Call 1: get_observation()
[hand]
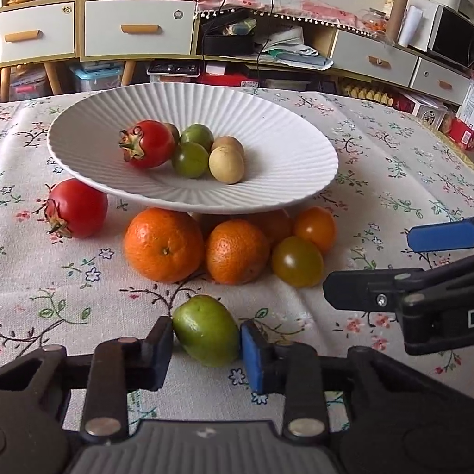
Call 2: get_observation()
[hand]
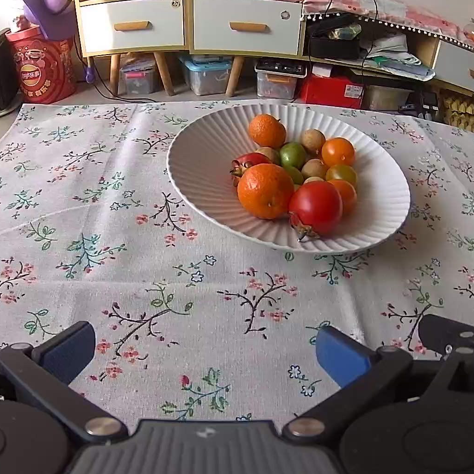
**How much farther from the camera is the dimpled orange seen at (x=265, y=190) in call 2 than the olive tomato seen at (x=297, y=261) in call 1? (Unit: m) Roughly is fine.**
0.05 meters

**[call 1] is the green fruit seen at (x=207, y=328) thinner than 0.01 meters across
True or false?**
false

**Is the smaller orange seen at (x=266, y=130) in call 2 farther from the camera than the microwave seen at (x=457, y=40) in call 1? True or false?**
false

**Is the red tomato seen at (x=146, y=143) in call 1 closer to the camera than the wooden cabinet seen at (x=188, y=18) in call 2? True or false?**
true

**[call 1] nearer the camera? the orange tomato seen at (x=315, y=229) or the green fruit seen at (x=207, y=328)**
the green fruit

